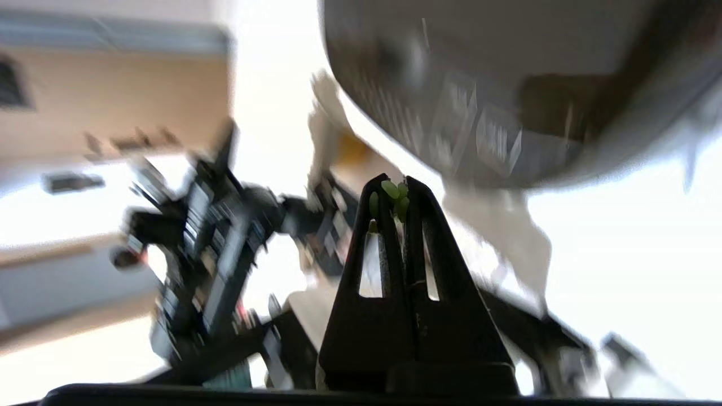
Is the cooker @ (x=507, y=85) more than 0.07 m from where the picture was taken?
yes

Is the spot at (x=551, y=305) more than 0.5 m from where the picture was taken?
no

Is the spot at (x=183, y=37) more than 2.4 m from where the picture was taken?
no

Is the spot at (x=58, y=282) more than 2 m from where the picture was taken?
yes

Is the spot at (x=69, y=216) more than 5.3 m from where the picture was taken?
no

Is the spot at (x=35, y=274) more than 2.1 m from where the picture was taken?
yes

